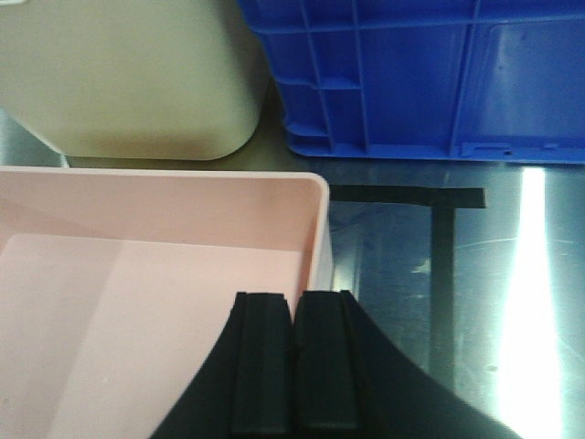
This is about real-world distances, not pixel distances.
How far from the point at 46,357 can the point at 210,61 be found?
0.252 metres

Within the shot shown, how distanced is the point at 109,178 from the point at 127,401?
0.505 feet

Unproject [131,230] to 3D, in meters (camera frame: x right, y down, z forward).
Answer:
(-0.129, 0.020, 0.366)

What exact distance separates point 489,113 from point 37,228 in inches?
14.85

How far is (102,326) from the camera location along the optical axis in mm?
349

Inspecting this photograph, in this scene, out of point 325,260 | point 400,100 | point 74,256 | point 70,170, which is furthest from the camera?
point 74,256

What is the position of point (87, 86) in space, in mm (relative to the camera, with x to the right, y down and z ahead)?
(-148, -85, 330)

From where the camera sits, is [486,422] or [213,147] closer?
[486,422]

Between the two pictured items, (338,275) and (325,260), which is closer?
(325,260)

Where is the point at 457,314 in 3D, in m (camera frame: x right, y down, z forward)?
(0.112, 0.074, 0.310)

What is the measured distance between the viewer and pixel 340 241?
355 mm

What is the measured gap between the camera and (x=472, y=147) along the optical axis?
35.9 cm

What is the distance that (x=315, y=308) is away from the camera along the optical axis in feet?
0.346

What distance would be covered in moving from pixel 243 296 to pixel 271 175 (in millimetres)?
161

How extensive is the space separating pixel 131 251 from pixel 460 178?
273mm

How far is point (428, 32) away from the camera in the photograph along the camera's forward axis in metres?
0.272

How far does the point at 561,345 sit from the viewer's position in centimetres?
28.9

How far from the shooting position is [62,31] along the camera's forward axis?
28.0 cm

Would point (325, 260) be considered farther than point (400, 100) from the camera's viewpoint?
No

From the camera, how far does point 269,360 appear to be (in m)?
0.088

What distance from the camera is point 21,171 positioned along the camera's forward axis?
0.310 meters

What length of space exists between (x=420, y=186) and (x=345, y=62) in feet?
0.400

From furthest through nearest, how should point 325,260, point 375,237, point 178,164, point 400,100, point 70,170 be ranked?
point 178,164 > point 375,237 > point 400,100 > point 70,170 > point 325,260
